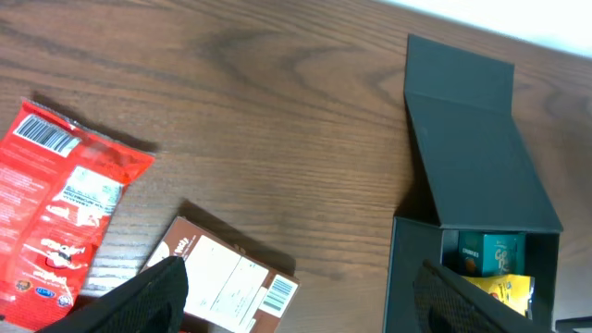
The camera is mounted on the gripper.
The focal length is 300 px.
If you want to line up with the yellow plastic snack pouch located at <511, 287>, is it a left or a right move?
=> right
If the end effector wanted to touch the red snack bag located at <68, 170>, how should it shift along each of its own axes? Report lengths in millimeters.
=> left: 191 millimeters, then down: 40 millimeters, then forward: 150 millimeters
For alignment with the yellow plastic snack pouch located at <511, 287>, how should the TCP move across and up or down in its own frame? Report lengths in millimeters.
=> right: 266 millimeters, then down: 226 millimeters
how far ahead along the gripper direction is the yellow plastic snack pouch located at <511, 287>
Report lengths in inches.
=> 7.8 inches
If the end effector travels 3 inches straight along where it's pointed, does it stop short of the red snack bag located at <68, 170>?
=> yes
